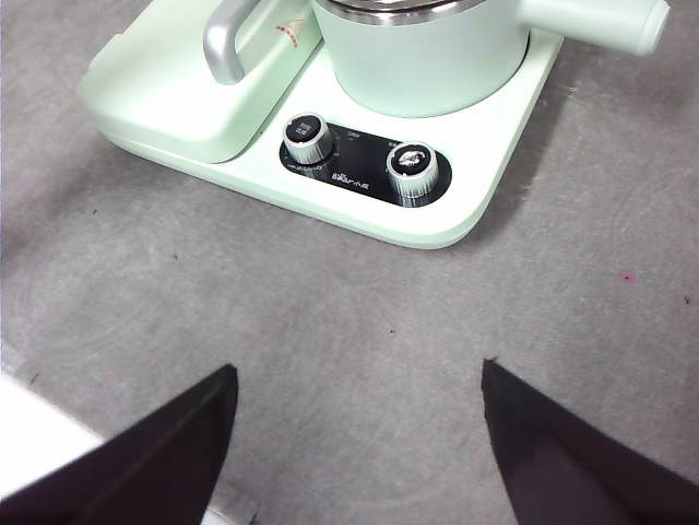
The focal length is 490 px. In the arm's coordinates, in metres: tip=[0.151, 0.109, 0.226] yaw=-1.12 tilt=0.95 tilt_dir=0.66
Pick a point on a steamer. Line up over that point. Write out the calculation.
Steamer: at (433, 66)
Going straight down, the gripper lands at: (450, 490)
Offset right in the picture ≈ 0.021 m, after correcting for the viewing angle (in raw pixels, the point is left of the landing spot)
Offset up in the picture ≈ 0.241 m
Picture right, in the arm's axes = (cos(yaw), sin(yaw)) = (cos(-1.12), sin(-1.12)) = (0.436, -0.900)
Picture up, in the arm's axes = (-sin(yaw), cos(yaw)) = (0.900, 0.436)
Move = offset right * picture right + offset up * picture up = 0.021 * (0.436, -0.900) + 0.241 * (0.900, 0.436) = (0.226, 0.086) m
New position = tip + move = (0.151, 0.109) + (0.226, 0.086) = (0.377, 0.195) m
Length of the move = sqrt(0.226^2 + 0.086^2) = 0.242 m
Lined up before the move (within 0.02 m)? 0.242 >= 0.02, so no
